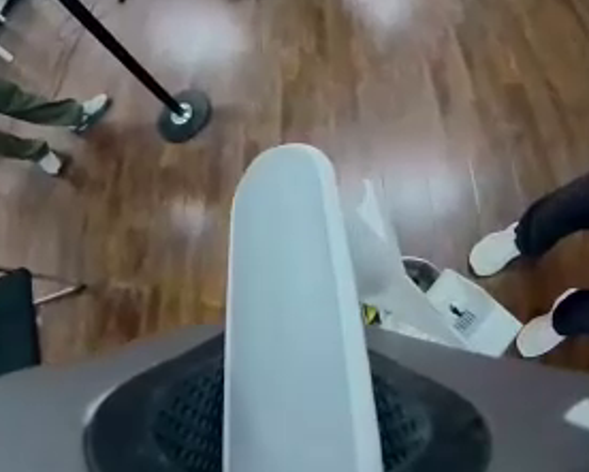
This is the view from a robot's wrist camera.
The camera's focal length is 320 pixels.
| camera range gap the spot at pixel (x=105, y=103) over the spot at pixel (x=513, y=75) (metres) | 0.4 |
| camera range gap the spot at pixel (x=280, y=73) over the spot at pixel (x=479, y=77) (metres) | 0.2 |
| point-to-point distance the spot at pixel (x=280, y=73)–the spot at pixel (x=513, y=75) (metres) | 1.1 |
